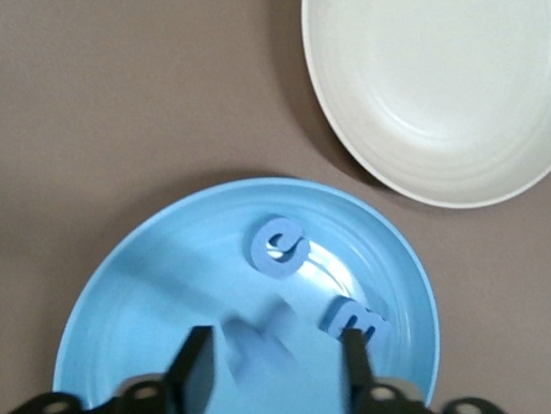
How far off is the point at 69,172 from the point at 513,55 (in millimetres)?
263

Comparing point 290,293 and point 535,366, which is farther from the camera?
point 535,366

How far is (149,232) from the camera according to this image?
22.6cm

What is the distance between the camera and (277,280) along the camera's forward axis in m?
0.261

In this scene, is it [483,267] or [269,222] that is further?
[483,267]

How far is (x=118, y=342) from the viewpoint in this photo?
0.239 metres

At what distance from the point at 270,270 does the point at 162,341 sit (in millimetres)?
65

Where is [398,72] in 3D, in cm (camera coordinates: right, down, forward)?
(7.0, -7.7, 26.7)

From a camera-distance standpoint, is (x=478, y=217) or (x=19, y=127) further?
(x=478, y=217)

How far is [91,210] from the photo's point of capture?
239mm

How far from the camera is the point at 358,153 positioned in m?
0.250

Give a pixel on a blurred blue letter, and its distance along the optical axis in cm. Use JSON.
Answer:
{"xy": [260, 336], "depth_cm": 26.3}

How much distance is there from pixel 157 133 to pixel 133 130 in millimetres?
12

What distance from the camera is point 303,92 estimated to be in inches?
10.23

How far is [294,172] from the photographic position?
0.264 meters

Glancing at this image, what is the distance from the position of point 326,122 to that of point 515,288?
0.175 metres

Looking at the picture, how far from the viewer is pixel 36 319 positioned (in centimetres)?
23.9

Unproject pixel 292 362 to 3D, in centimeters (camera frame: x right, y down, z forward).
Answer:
(1.0, 8.6, 27.0)
